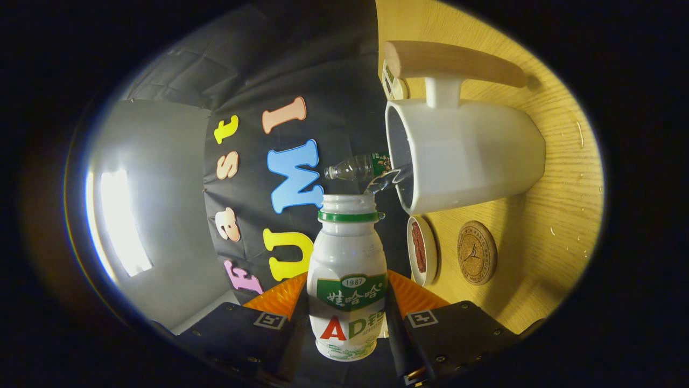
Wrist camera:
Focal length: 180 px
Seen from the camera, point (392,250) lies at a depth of 70.2 cm.
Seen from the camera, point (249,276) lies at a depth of 88.2 cm.
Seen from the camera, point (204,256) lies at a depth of 117.8 cm.
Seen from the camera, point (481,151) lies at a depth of 6.1 cm.
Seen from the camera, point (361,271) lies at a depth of 9.4 cm.
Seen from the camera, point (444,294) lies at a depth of 24.4 cm.
